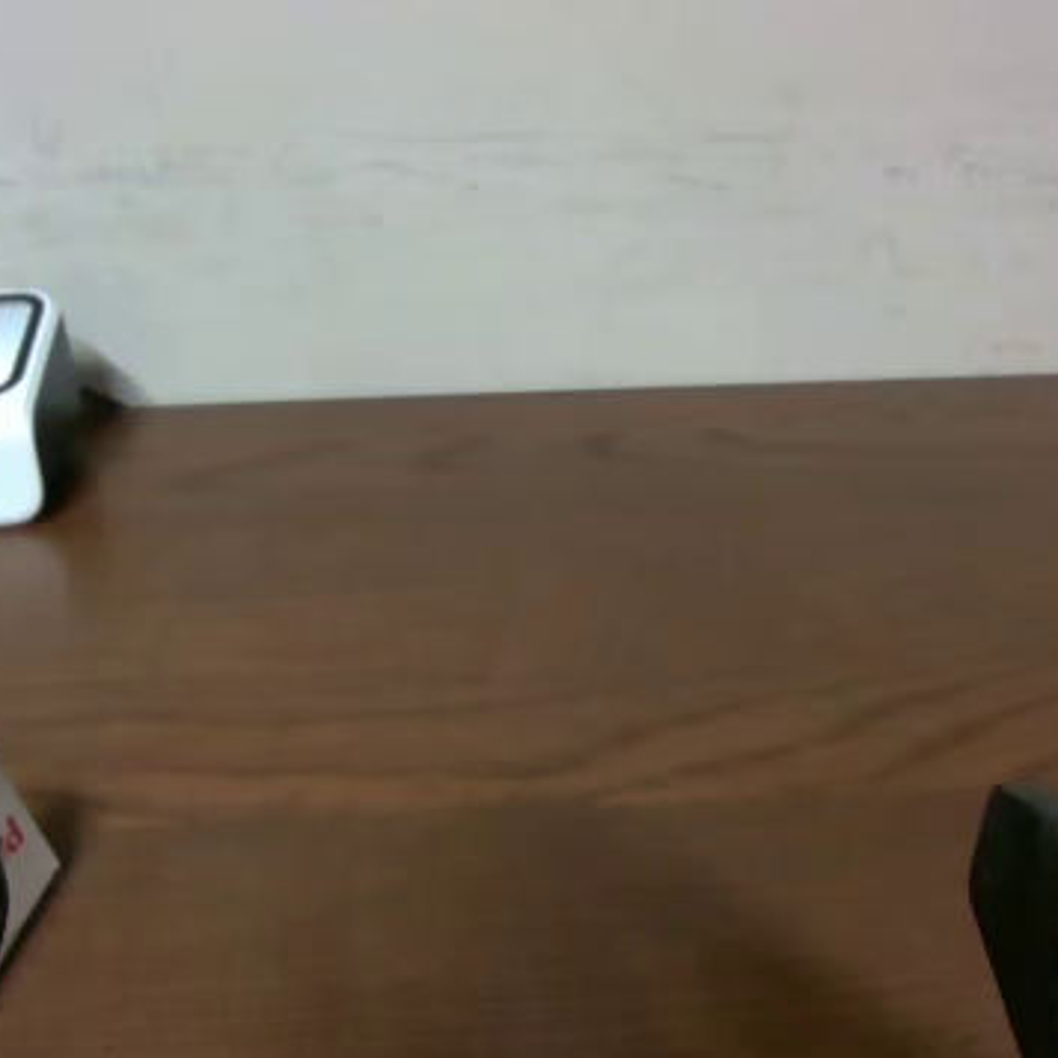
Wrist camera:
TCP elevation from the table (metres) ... 0.163
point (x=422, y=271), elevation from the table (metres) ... 0.080
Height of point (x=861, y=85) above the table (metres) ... 0.176
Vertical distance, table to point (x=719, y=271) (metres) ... 0.074
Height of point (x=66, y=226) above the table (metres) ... 0.114
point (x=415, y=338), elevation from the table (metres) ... 0.038
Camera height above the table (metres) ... 0.241
